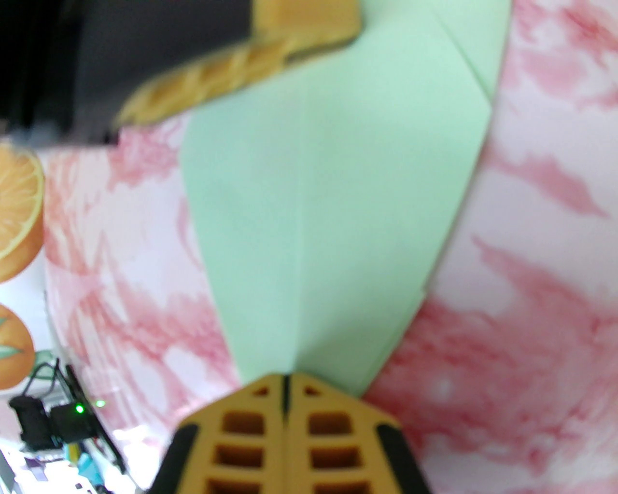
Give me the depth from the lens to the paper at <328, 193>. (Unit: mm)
84 mm
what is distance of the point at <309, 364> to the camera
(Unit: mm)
90 mm
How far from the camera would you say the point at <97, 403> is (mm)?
291 mm
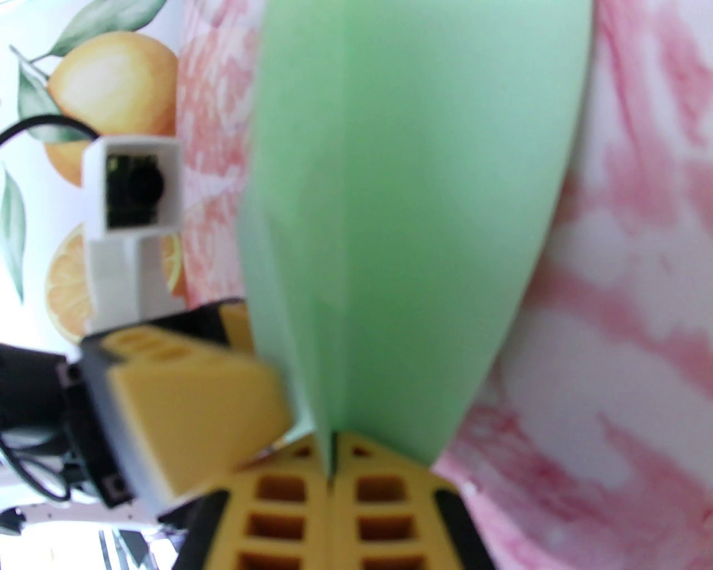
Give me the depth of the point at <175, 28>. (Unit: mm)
468 mm
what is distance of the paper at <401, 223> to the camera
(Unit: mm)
75 mm
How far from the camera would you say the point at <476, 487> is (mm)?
82 mm
